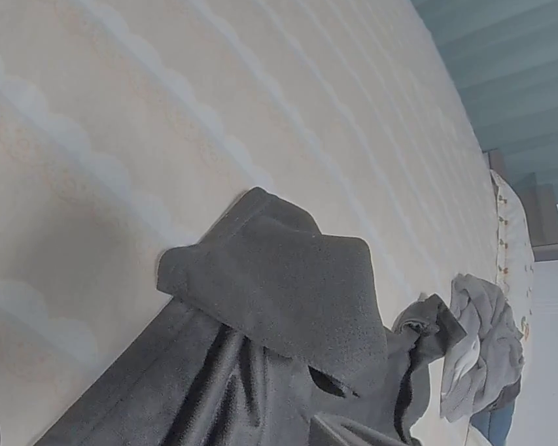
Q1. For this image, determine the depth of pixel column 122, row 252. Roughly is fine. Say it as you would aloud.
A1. Fifteen centimetres

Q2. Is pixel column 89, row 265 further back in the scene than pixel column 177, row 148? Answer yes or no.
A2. No

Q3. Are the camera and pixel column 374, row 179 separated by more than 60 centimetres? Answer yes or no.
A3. No

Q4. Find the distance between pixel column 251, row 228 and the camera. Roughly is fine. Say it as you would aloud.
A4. Nineteen centimetres

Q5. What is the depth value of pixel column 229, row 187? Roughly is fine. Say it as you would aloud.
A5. Twenty-one centimetres

